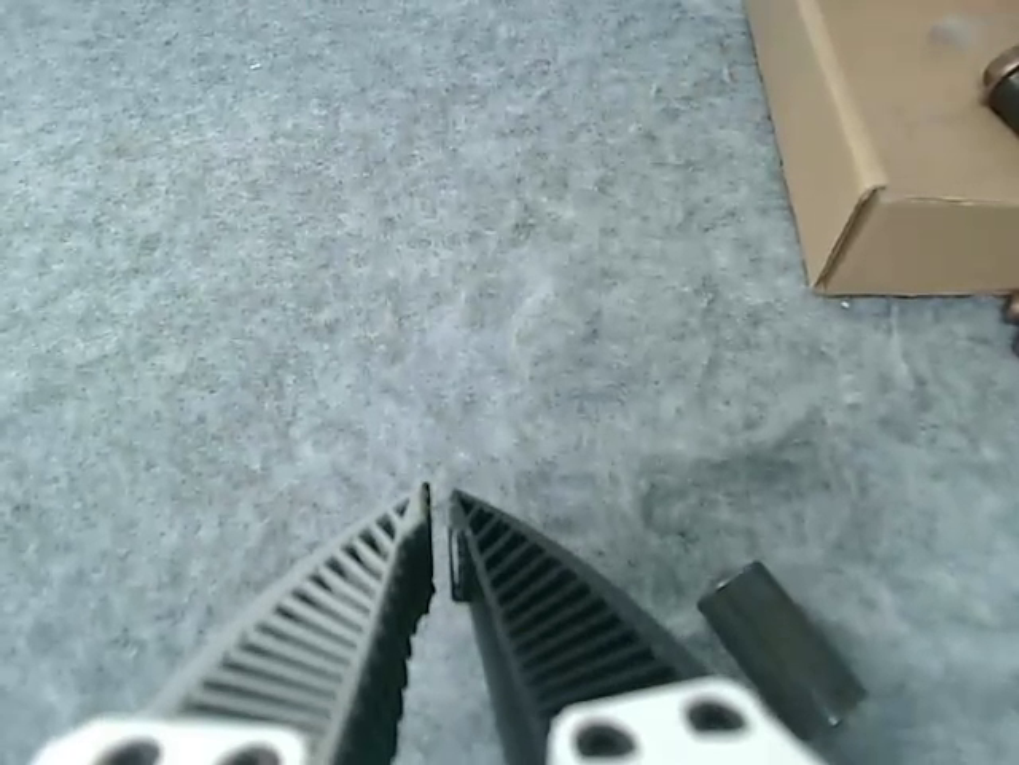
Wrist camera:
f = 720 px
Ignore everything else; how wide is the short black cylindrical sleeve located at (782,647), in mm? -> I'd say 18 millimetres.
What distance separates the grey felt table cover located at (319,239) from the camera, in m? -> Around 0.218 metres.
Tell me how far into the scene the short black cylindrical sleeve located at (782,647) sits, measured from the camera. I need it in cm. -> I'd say 15.2 centimetres.
